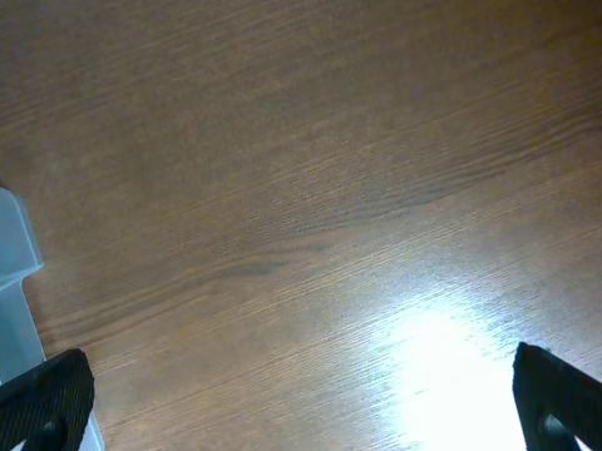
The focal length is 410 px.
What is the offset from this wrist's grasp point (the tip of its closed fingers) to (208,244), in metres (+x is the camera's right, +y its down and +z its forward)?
(-0.071, -0.019, 0.231)

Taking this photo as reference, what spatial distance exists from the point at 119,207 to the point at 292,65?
178mm

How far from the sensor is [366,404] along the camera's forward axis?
35.0 centimetres

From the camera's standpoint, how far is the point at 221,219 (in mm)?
326

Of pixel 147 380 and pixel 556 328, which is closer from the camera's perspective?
pixel 147 380

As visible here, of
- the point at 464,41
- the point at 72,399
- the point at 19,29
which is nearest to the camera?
the point at 72,399

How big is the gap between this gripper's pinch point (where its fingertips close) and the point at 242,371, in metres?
0.259

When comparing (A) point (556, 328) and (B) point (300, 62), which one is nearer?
(B) point (300, 62)

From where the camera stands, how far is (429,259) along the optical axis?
1.149 ft

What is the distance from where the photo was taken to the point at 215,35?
0.318 metres

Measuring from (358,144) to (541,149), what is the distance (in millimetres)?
163

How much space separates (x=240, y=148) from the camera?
325 mm

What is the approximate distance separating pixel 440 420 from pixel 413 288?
0.396 feet

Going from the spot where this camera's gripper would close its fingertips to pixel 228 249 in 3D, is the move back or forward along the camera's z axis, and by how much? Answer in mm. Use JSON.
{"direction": "forward", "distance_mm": 233}

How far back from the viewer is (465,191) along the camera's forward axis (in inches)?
13.83

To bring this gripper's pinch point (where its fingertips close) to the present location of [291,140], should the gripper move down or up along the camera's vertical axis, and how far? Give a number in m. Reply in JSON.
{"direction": "up", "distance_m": 0.103}

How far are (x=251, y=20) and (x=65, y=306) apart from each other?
0.270 metres

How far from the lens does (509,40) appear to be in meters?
0.350

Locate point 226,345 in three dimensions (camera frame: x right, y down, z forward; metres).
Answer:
(-0.061, 0.098, 0.331)

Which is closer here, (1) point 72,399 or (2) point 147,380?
(1) point 72,399

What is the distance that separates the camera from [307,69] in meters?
0.329

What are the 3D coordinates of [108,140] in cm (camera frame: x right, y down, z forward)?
(-15.0, -6.6, 31.1)

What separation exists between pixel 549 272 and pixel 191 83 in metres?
0.347

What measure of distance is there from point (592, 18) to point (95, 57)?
0.418m

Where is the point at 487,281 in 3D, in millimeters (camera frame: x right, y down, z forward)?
(161, 48, 358)

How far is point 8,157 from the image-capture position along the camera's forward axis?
302 mm

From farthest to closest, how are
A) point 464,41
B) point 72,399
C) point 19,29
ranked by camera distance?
point 464,41 → point 19,29 → point 72,399
